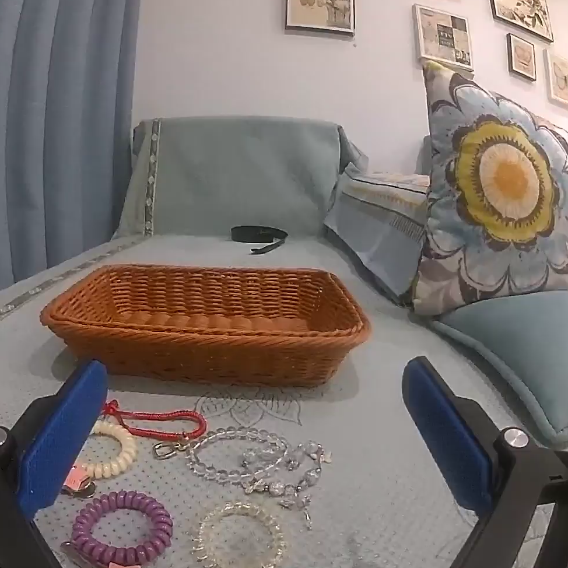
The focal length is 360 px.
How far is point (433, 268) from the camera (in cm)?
44.7
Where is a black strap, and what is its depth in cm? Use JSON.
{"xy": [248, 233], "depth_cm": 114.9}
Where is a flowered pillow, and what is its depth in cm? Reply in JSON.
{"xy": [529, 209], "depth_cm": 37.9}
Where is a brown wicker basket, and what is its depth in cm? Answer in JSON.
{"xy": [251, 341], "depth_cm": 26.1}
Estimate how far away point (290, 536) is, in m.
0.15
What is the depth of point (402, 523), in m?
0.16
